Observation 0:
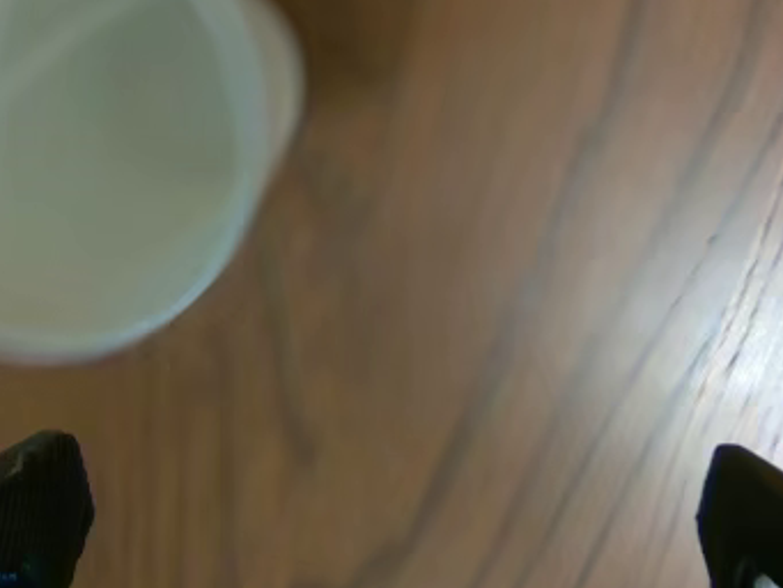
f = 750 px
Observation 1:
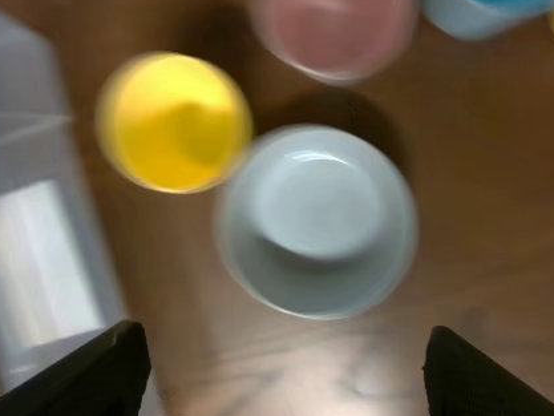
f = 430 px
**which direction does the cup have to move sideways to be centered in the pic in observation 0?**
right

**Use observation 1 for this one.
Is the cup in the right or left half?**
right

